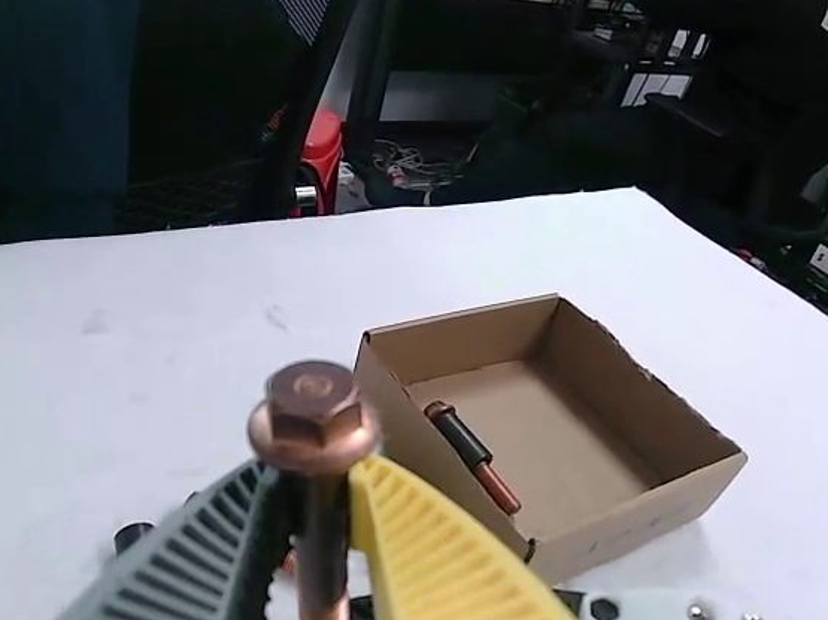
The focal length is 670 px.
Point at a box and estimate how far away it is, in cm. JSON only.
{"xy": [610, 464], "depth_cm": 47.5}
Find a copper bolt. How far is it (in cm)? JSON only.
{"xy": [312, 428], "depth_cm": 11.1}
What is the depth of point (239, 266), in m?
0.575
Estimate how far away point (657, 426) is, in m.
0.465
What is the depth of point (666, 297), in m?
0.671
